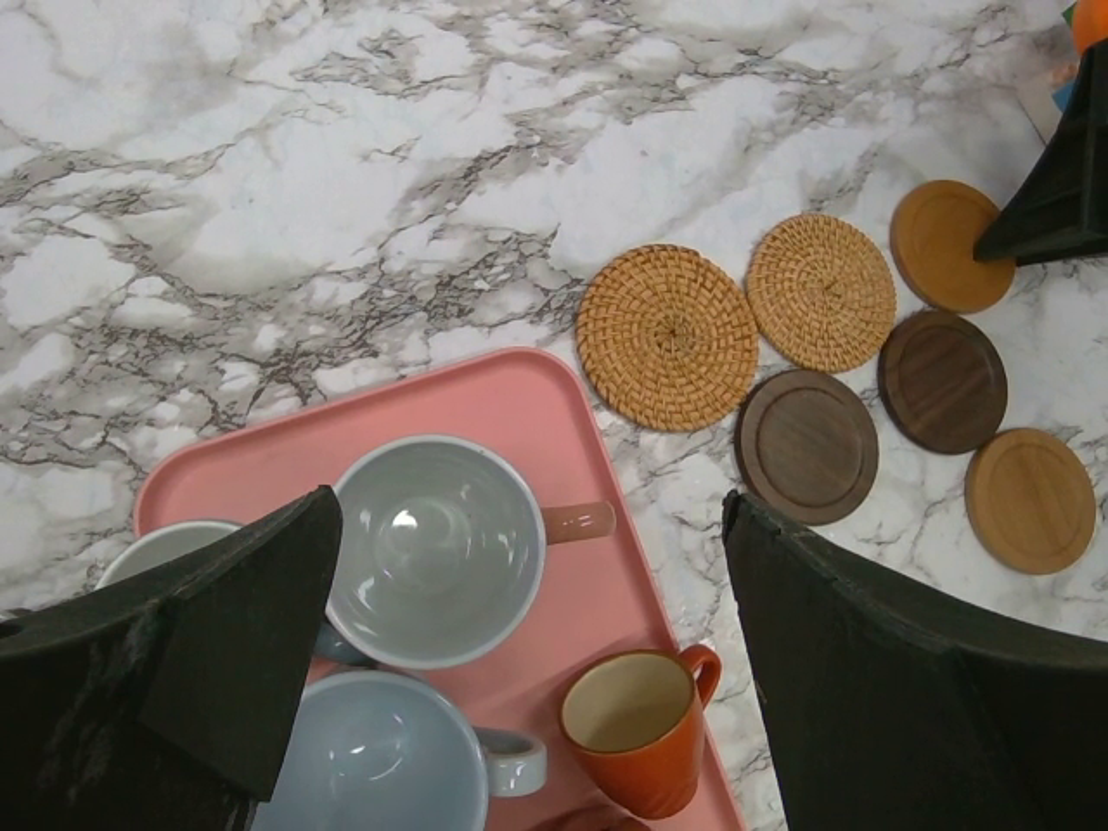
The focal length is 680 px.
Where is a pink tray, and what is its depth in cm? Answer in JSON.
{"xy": [516, 402], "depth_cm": 35.7}
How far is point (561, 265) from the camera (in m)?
0.378
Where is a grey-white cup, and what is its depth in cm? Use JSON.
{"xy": [383, 753], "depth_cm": 27.7}
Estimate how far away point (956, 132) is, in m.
0.455
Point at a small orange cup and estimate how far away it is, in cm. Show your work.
Position in the image: (632, 710)
Endpoints: (561, 708), (704, 738)
Size in pixels = √((704 - 561)² + (738 - 708)²) = 146 px
Actual size ≈ 6.5 cm
Depth = focal length · actual size / size in pixels = 680 · 6.5 / 146 = 30.3 cm
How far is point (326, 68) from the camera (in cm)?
36.8
